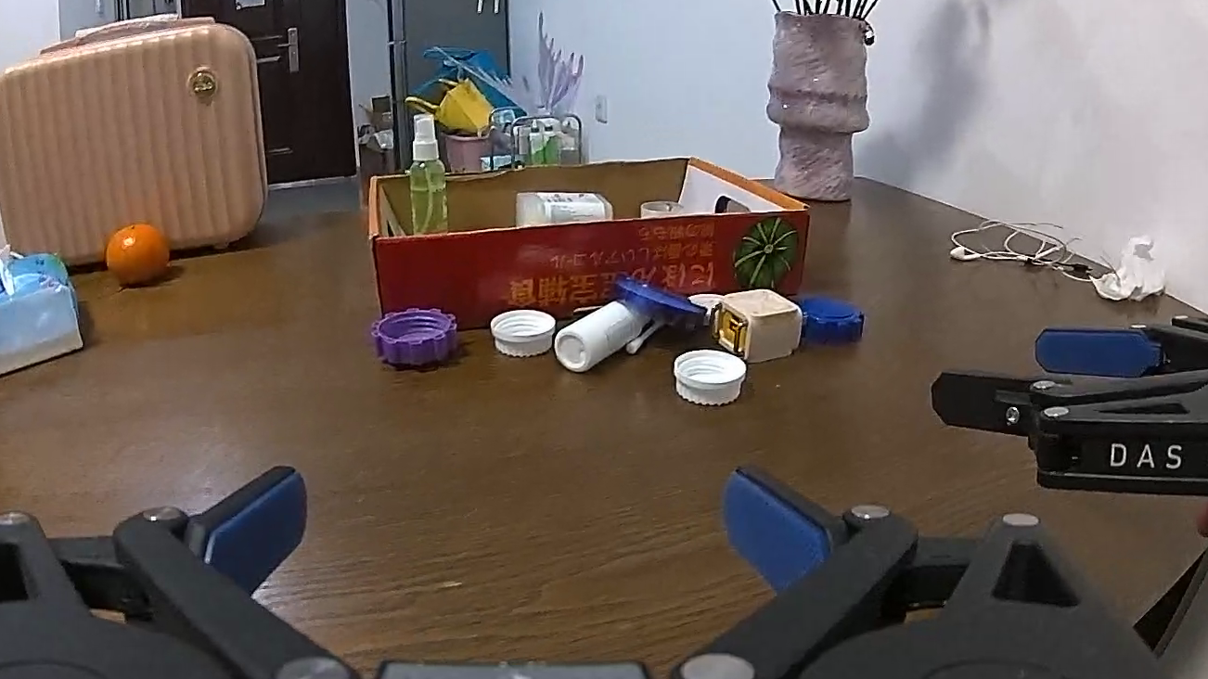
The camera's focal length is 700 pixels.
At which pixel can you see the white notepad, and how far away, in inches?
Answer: Not in frame.
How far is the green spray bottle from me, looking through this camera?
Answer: 24.3 inches.
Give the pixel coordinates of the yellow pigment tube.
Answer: No yellow pigment tube in this image.
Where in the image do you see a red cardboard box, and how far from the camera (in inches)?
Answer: 587,264, 18.7 inches
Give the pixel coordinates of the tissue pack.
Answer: 19,315
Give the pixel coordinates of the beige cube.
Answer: 756,325
